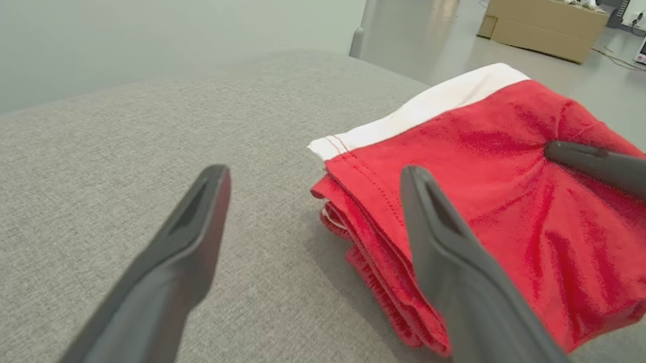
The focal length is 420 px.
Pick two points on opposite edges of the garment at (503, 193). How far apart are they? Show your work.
True span ≈ 15.3 cm
Endpoints: (452, 79), (573, 348)
Span in the image = √((573 - 452)² + (348 - 79)²) = 295 px
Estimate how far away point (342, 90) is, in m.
0.473
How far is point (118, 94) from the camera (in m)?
0.386
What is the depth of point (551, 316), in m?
0.187
